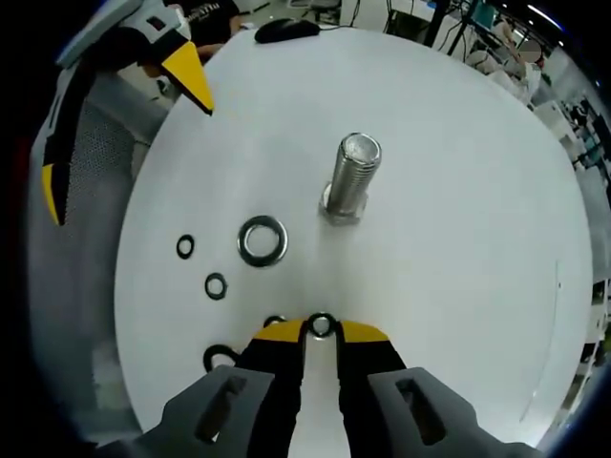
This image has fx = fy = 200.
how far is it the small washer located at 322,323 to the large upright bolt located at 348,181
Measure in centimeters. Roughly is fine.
9 cm.
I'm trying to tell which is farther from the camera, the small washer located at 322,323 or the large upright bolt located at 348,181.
The small washer.
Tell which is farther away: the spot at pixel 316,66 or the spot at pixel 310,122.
The spot at pixel 316,66.
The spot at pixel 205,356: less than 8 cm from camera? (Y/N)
N.
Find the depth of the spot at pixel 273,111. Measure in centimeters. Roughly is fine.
16 cm.
